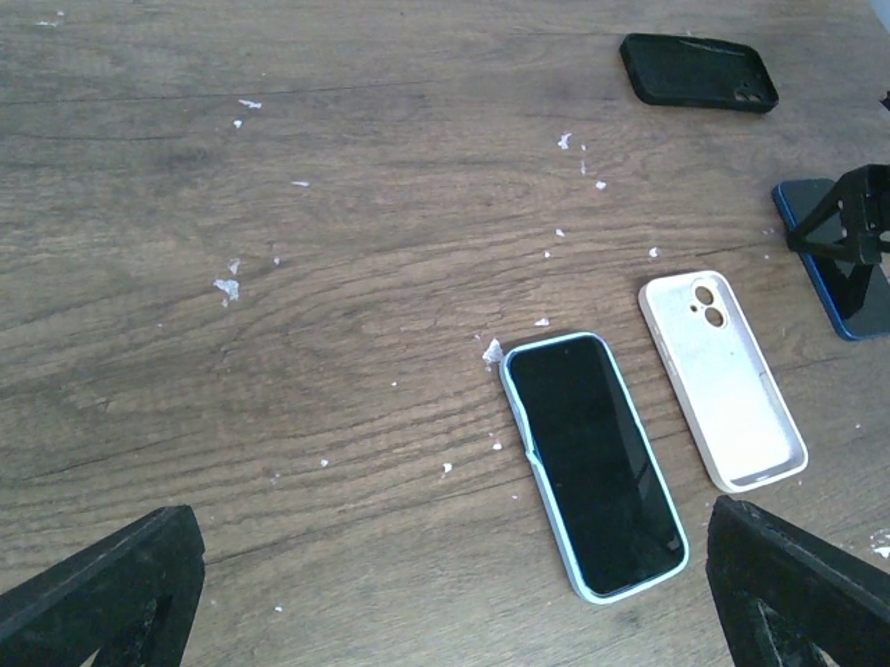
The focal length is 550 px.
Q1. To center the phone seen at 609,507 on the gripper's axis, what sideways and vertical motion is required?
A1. 9 cm right; 15 cm down.

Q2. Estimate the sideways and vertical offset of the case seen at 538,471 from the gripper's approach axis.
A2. 5 cm right; 13 cm down.

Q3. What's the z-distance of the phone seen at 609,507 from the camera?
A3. Around 31 cm.

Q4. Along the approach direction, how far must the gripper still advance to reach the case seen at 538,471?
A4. Around 18 cm.

